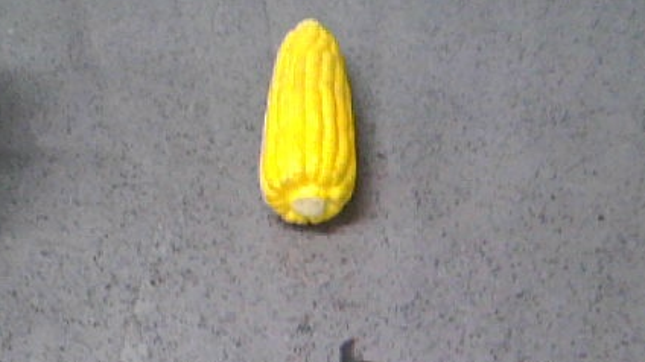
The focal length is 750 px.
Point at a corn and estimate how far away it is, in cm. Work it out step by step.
Location: (308, 155)
Edges: (265, 121), (353, 121)
Size in the image = 353 - 265 = 88 px
Actual size ~ 4.8 cm
Depth = focal length * actual size / size in the image = 750 * 4.8 / 88 = 40.9 cm
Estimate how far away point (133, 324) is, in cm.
36.1
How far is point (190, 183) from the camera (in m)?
0.435
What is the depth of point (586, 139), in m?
0.446
